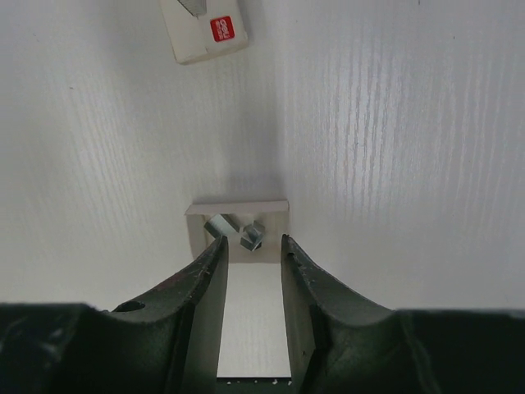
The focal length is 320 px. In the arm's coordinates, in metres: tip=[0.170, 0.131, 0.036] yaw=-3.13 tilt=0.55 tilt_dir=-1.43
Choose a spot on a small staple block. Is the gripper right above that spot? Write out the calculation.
Small staple block: at (222, 226)
Where the gripper would land: (258, 223)
Error right in the picture ≈ -0.019 m
Error up in the picture ≈ -0.002 m
Picture right, in the arm's axes = (cos(yaw), sin(yaw)) = (cos(-3.13), sin(-3.13)) = (-1.000, -0.012)
Picture up, in the arm's axes = (-sin(yaw), cos(yaw)) = (0.012, -1.000)
Move = error right × picture right + error up × picture up = -0.019 × (-1.000, -0.012) + (-0.002) × (0.012, -1.000) = (0.019, 0.002) m
Goal = tip + move = (0.170, 0.131) + (0.019, 0.002) = (0.189, 0.133) m
Length of the move = √(0.019² + 0.002²) = 0.019 m
Lined up (within 0.02 m)? 0.019 < 0.02, so yes
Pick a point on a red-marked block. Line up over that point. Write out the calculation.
Red-marked block: at (206, 31)
Where the gripper would land: (258, 223)
Error right in the picture ≈ -0.020 m
Error up in the picture ≈ 0.089 m
Picture right, in the arm's axes = (cos(yaw), sin(yaw)) = (cos(-3.13), sin(-3.13)) = (-1.000, -0.012)
Picture up, in the arm's axes = (-sin(yaw), cos(yaw)) = (0.012, -1.000)
Move = error right × picture right + error up × picture up = -0.020 × (-1.000, -0.012) + 0.089 × (0.012, -1.000) = (0.021, -0.089) m
Goal = tip + move = (0.170, 0.131) + (0.021, -0.089) = (0.191, 0.042) m
Length of the move = √(0.021² + (-0.089)²) = 0.091 m
Lined up before moving (within 0.02 m)? 0.091 ≥ 0.02, so no
